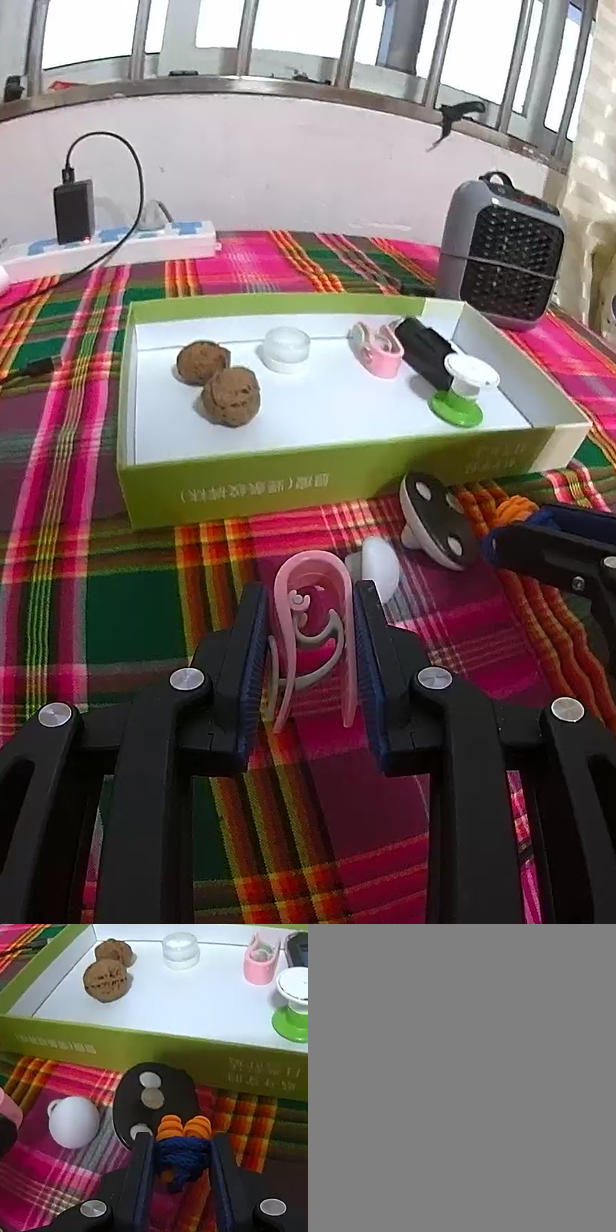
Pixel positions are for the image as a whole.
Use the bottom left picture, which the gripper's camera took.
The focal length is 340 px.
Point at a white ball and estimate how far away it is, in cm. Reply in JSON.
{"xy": [72, 1121], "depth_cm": 14.6}
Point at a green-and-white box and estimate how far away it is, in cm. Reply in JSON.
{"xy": [157, 1041], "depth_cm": 15.7}
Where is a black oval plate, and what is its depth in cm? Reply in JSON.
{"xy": [153, 1102], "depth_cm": 14.7}
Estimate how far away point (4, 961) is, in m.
0.31
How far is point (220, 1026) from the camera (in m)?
0.20
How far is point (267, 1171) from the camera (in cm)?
14.1
